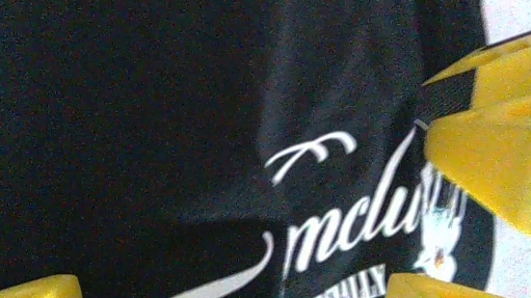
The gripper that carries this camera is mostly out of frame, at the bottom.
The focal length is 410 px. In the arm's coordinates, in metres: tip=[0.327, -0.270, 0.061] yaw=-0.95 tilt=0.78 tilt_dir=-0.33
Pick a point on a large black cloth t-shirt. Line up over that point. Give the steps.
Large black cloth t-shirt: pixel (163, 100)
Spot straight below the gripper: (190, 275)
Gap right in the image ≈ -0.003 m
Gap up in the image ≈ 0.046 m
Image right, in the arm's axes = (cos(yaw), sin(yaw)) = (cos(-0.95), sin(-0.95)) = (0.582, -0.813)
Image up, in the arm's axes = (-sin(yaw), cos(yaw)) = (0.813, 0.582)
Move = gap right × image right + gap up × image up = -0.003 × (0.582, -0.813) + 0.046 × (0.813, 0.582) = (0.036, 0.029) m
Goal = tip + move = (0.327, -0.270) + (0.036, 0.029) = (0.363, -0.241) m
Distance to move = √(0.036² + 0.029²) = 0.046 m
Lined up before moving (within 0.02 m)? 0.046 ≥ 0.02, so no
